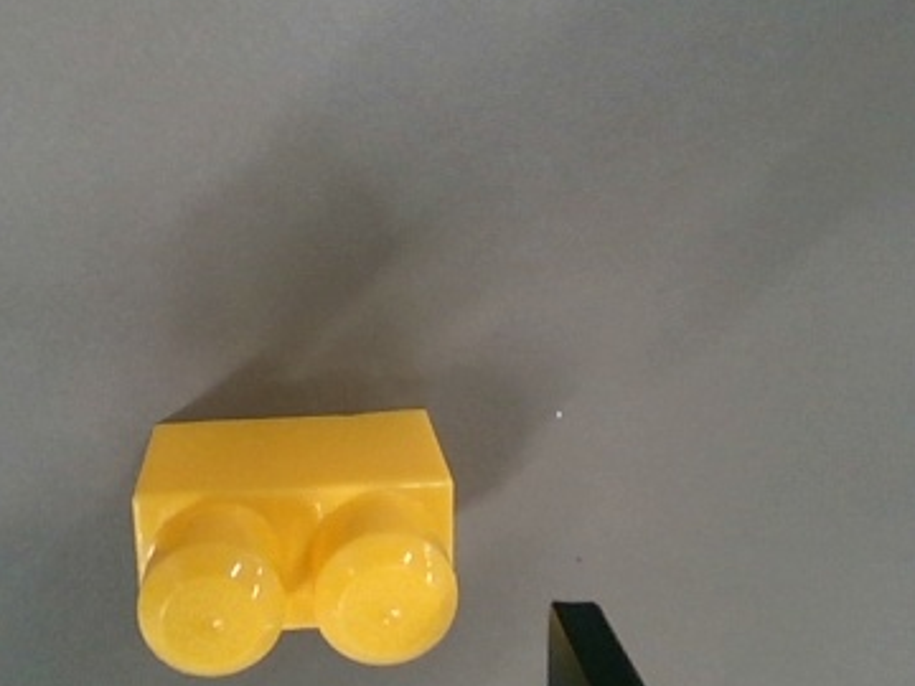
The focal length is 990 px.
Tell me the up/down offset of the yellow block relative to the end effector's line of sight in the wrist image. Give it in centimeters.
Answer: 0.7 centimetres up
Robot, how far forward along the tool axis is the yellow block from your fingertips (centimeters)?
Answer: Approx. 2.9 centimetres
